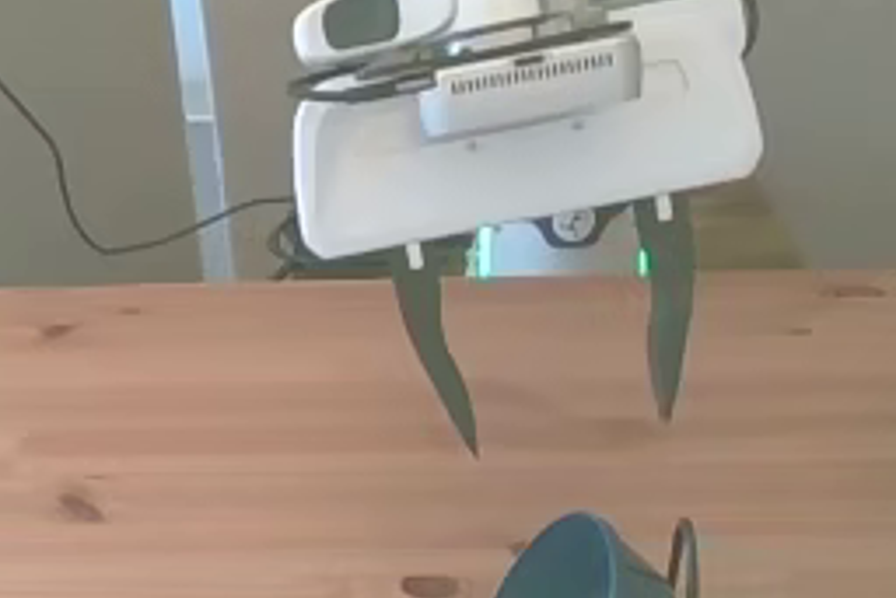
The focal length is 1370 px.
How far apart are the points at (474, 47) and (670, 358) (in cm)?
15.8
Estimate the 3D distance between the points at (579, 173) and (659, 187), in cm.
3.5
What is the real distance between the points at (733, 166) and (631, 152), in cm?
4.3
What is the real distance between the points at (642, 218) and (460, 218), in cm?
7.9
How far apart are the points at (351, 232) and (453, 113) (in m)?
0.065
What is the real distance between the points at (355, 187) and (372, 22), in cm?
6.7
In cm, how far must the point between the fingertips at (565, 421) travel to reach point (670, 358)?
5.4
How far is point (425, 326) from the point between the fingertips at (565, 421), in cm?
7.7
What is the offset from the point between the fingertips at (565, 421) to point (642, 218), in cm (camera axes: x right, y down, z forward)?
2.9, -8.7, -2.4
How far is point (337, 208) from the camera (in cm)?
57.6
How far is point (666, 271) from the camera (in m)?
0.590
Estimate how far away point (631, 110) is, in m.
0.573
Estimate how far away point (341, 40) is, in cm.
55.2
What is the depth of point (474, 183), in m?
0.576
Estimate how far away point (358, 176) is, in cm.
57.5
